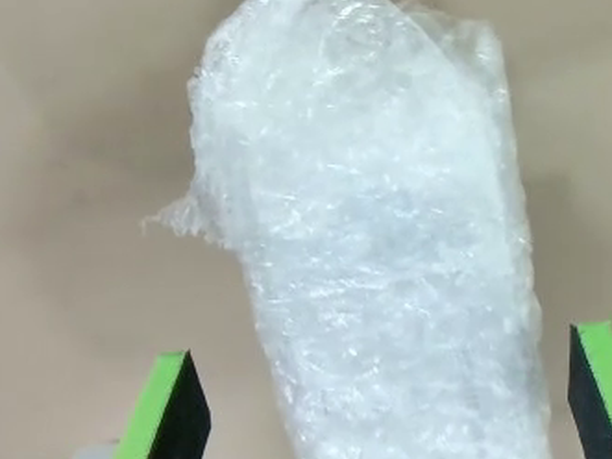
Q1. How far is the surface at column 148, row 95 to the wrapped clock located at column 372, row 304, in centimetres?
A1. About 10.6 centimetres.

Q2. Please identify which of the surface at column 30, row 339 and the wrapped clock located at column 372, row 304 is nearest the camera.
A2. The wrapped clock located at column 372, row 304.

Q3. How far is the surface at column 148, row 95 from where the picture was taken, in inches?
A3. About 7.7 inches.

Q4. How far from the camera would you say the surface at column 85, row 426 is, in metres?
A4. About 0.243 metres.

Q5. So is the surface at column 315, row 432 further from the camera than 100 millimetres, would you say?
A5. Yes.

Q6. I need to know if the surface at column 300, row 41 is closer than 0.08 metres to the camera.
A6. No.

